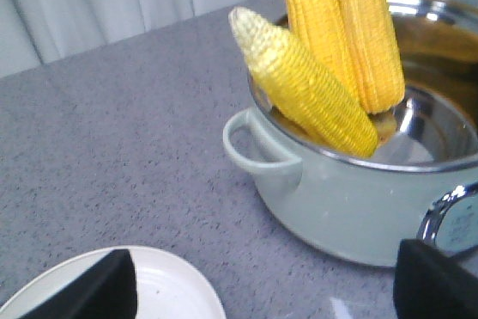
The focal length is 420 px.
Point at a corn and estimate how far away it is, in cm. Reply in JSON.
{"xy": [300, 86], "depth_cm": 29.9}
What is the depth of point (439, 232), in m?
0.304
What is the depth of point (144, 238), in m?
0.410
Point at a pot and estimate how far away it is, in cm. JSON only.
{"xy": [450, 178], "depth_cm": 27.9}
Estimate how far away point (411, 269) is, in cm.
10.9
